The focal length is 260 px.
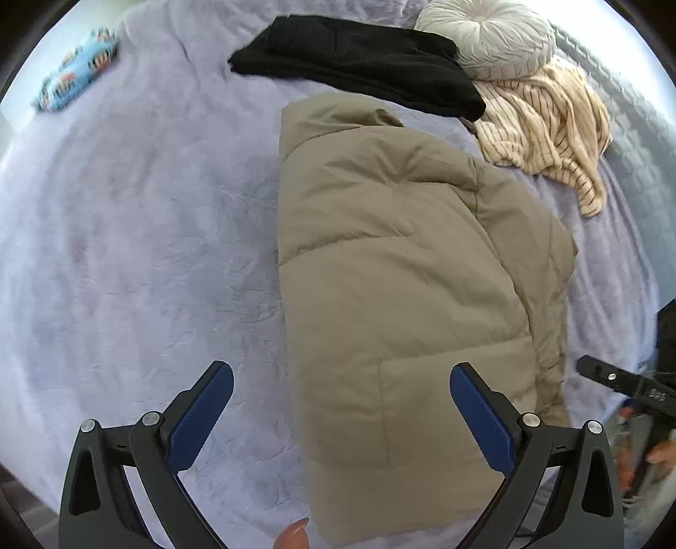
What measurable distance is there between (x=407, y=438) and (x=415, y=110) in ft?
1.594

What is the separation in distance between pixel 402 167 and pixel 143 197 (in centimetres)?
28.3

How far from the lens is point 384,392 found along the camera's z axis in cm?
13.6

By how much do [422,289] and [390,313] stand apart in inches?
1.03

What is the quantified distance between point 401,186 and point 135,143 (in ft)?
1.194

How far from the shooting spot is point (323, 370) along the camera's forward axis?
0.467 ft

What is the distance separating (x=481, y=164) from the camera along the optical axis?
0.620 ft

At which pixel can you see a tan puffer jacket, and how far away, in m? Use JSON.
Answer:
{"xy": [393, 291], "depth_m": 0.151}

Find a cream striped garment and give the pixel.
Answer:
(544, 126)

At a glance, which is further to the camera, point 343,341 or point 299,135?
point 299,135

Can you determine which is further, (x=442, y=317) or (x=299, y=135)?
(x=299, y=135)

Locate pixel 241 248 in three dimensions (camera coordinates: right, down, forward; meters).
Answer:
(-0.096, -0.039, 0.245)

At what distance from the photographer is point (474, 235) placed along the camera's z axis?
6.88 inches

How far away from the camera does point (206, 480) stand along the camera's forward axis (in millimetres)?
186

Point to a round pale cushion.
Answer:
[485,38]

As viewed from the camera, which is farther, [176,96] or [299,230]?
[176,96]

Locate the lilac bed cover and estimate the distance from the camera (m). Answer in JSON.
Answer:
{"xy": [139, 236], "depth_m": 0.221}

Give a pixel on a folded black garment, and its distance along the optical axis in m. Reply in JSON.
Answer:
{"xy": [358, 63], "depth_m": 0.331}

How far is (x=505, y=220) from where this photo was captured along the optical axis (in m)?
0.180

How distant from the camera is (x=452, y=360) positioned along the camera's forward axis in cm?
14.4

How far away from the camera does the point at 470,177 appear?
0.184m

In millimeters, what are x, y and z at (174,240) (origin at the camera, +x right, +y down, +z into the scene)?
(-170, -49, 230)
